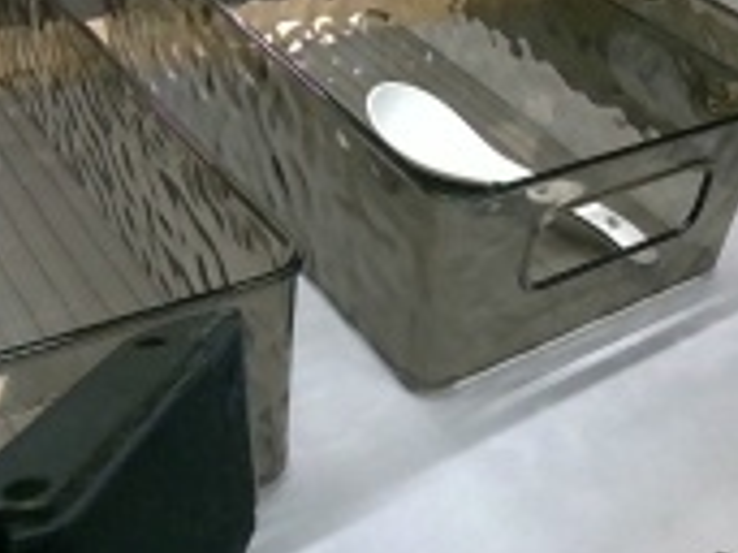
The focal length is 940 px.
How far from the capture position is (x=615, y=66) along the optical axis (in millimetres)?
387

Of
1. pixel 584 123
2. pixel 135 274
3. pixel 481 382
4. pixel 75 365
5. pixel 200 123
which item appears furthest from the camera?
pixel 584 123

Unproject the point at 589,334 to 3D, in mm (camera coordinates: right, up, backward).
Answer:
(79, -21, -327)

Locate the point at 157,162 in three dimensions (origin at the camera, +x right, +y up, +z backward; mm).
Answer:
(-61, 34, -297)

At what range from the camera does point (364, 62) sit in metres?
0.476

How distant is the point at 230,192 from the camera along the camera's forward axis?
255mm

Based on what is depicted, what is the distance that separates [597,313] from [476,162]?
0.091 metres

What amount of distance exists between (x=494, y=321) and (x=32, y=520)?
9.26 inches

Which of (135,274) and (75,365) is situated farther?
(135,274)

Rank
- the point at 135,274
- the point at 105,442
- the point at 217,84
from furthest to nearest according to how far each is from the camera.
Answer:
1. the point at 217,84
2. the point at 135,274
3. the point at 105,442

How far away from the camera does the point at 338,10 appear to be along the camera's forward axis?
0.510 metres

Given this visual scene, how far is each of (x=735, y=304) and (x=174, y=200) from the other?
208 millimetres

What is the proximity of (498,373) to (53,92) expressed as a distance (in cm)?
19.6

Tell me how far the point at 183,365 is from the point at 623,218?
0.308 m

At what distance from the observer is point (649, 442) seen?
0.288m

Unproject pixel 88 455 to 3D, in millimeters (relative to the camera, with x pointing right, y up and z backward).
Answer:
(-20, -13, -74)

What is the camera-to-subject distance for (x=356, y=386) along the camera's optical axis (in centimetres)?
30.2

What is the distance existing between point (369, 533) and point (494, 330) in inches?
3.01

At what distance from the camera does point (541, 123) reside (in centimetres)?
43.6

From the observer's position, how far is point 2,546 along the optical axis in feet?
0.225

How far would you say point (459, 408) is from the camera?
0.297 metres

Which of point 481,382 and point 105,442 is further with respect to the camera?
point 481,382

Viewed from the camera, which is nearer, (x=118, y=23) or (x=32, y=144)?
(x=32, y=144)
